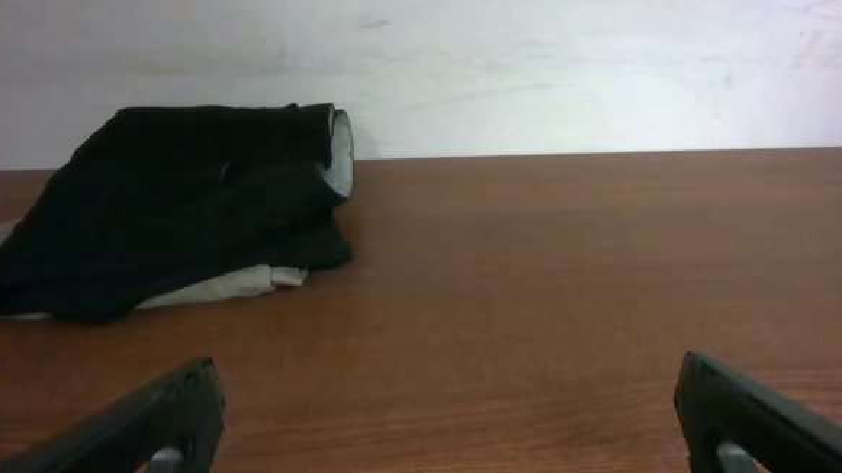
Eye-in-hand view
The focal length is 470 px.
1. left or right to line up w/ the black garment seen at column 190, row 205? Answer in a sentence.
The side of the gripper that the black garment seen at column 190, row 205 is on is the left.
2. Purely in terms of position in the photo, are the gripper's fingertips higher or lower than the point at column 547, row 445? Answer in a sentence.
The gripper's fingertips are higher in the photo.
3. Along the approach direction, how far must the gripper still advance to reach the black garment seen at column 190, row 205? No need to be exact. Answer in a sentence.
For the fingertips to be even with the black garment seen at column 190, row 205, the arm must advance 0.26 m.
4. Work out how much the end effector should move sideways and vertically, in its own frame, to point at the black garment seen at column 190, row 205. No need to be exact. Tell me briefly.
It's 0.21 m left and 0.09 m down.
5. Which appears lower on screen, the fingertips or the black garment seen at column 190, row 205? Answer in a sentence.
In the photo, the fingertips appear lower than the black garment seen at column 190, row 205.
